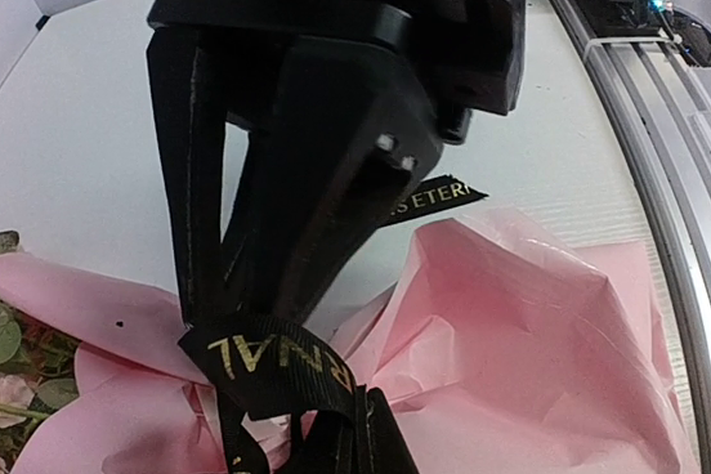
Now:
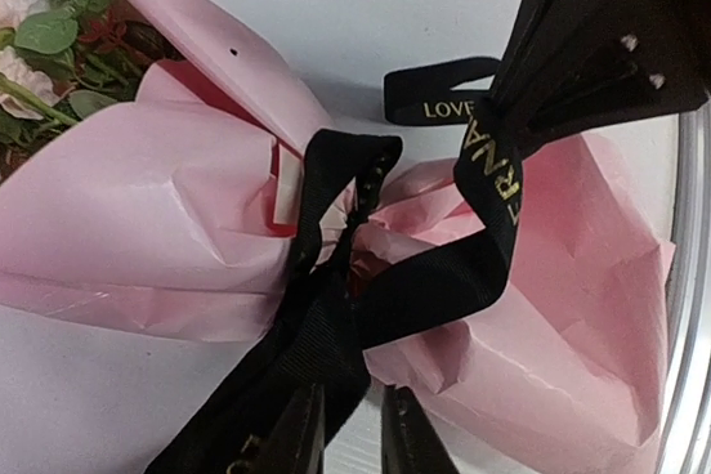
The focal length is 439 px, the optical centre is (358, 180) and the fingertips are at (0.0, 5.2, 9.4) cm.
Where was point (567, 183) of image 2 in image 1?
[478, 274]
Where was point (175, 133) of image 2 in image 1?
[96, 426]
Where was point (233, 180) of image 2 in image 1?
[163, 438]
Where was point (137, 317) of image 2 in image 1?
out of view
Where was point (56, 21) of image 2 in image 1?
out of view
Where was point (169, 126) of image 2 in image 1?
[90, 422]
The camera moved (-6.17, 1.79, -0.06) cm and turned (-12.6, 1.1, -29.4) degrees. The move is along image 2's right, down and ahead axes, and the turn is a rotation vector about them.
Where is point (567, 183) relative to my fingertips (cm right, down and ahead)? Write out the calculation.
Match in image 1: (478, 274)
Lens distortion: too large to triangulate
Depth ≈ 17.9 cm
Right of the camera ≈ 9.2 cm
Down from the camera ≈ 0.1 cm
From the fingertips = (right, down, depth) - fingertips = (9.2, 0.1, 17.9) - (0.0, 5.2, 9.4) = (9.2, -5.1, 8.5) cm
Is that point where the fingertips would close? no
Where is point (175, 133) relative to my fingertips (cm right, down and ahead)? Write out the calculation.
Match in image 1: (96, 426)
Lens distortion: too large to triangulate
Depth ≈ 12.6 cm
Right of the camera ≈ -5.6 cm
Down from the camera ≈ -1.4 cm
From the fingertips = (right, down, depth) - fingertips = (-5.6, -1.4, 12.6) - (0.0, 5.2, 9.4) = (-5.6, -6.6, 3.2) cm
Is that point where the fingertips would close? no
